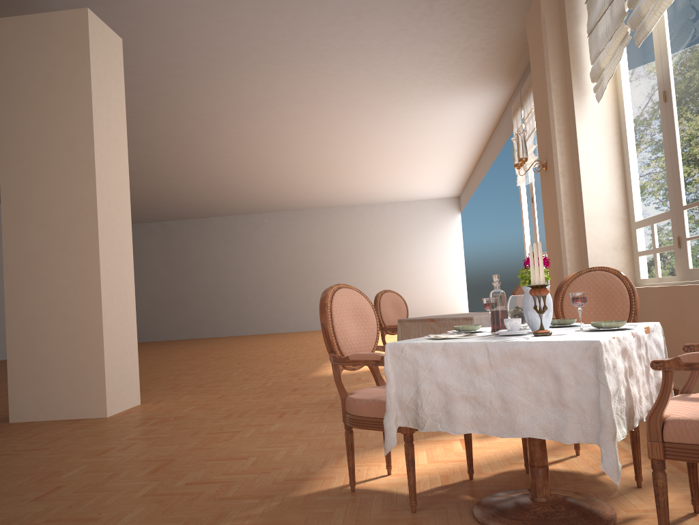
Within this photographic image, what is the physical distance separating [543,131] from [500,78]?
12.8ft

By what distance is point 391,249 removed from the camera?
1969cm

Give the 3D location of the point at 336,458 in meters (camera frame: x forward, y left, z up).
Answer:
(3.29, 0.07, -1.02)

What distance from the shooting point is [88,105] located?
5350 mm

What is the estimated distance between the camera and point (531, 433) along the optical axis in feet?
6.18

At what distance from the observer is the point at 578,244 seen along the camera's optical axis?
202 inches

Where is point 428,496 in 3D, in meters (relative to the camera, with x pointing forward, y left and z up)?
(2.55, -0.33, -0.96)

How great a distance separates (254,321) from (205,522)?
700 inches

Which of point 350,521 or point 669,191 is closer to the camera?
point 350,521

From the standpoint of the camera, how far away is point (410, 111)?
1027 centimetres

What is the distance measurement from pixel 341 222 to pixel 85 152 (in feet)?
48.3

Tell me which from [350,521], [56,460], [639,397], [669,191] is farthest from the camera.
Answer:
[669,191]

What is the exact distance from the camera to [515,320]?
2.17 meters

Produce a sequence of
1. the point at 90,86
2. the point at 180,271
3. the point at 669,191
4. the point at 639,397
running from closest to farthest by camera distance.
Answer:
1. the point at 639,397
2. the point at 669,191
3. the point at 90,86
4. the point at 180,271

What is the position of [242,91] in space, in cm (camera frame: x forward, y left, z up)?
(879, 155, 259)

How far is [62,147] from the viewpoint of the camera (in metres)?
5.35

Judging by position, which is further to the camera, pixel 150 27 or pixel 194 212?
pixel 194 212

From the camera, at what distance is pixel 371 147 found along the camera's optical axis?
12.5 meters

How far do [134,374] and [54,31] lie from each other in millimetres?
3204

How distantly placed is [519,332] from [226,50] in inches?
250

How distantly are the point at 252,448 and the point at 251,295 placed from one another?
16.6m

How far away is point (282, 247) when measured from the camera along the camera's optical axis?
65.7 feet

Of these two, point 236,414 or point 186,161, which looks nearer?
point 236,414
